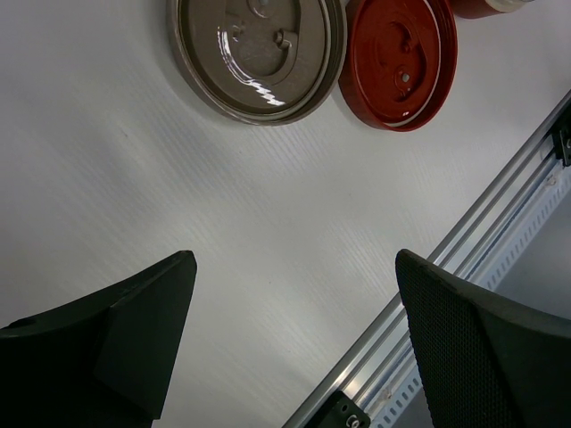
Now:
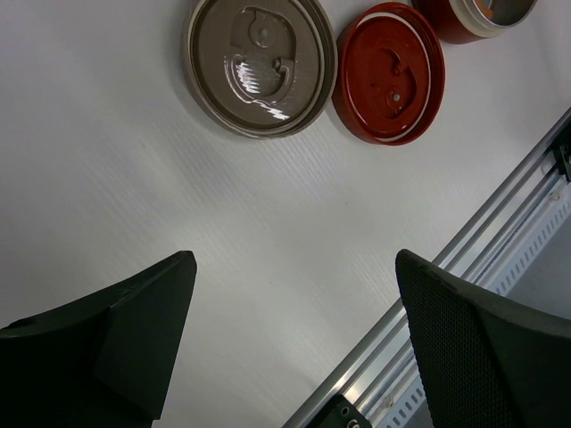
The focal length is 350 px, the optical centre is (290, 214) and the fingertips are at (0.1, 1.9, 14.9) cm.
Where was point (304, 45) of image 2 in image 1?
[309, 15]
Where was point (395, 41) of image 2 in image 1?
[407, 14]
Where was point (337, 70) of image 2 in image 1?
[346, 47]
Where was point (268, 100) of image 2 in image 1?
[268, 80]
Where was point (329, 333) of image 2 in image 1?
[330, 331]
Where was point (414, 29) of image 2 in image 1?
[427, 1]
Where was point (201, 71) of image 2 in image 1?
[192, 45]
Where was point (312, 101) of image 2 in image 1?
[317, 81]
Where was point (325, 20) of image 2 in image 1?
out of view
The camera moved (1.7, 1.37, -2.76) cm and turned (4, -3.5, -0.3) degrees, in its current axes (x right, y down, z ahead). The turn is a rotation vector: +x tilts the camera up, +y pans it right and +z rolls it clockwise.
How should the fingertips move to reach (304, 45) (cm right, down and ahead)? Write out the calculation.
Match in image 1: (309, 15)
Lens distortion: small
Without the rotation = (309, 15) rotated by (-4, 3.5, 0.3) degrees = (330, 45)
Shift in x = 330 − 304 = 26 px
Pixels from centre = 330 − 290 = 40 px
Depth = (focal length × move right − pixels from centre × move ahead) / shift = (350 × 1.7 − 40 × (-2.76)) / 26 = (595 − (-110.4)) / 26 = 705.4 / 26 = 27.1 cm
Right of the camera ≈ 1.1 cm
Down from the camera ≈ -13.3 cm
From the fingertips = (right, down, depth) − fingertips = (1.1, -13.3, 27.1) − (0.1, 1.9, 14.9) = (1.0, -15.2, 12.2) cm
Is that point where the fingertips would close? no
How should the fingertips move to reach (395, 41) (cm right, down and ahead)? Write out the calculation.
Match in image 1: (407, 14)
Lens distortion: small
Without the rotation = (407, 14) rotated by (-4, 3.5, 0.3) degrees = (427, 42)
Shift in x = 427 − 395 = 32 px
Pixels from centre = 427 − 290 = 137 px
Depth = (focal length × move right − pixels from centre × move ahead) / shift = (350 × 1.7 − 137 × (-2.76)) / 32 = (595 − (-378.12)) / 32 = 973.12 / 32 = 30.4 cm
Right of the camera ≈ 9.3 cm
Down from the camera ≈ -15.2 cm
From the fingertips = (right, down, depth) − fingertips = (9.3, -15.2, 30.4) − (0.1, 1.9, 14.9) = (9.2, -17.1, 15.5) cm
Is that point where the fingertips would close? no
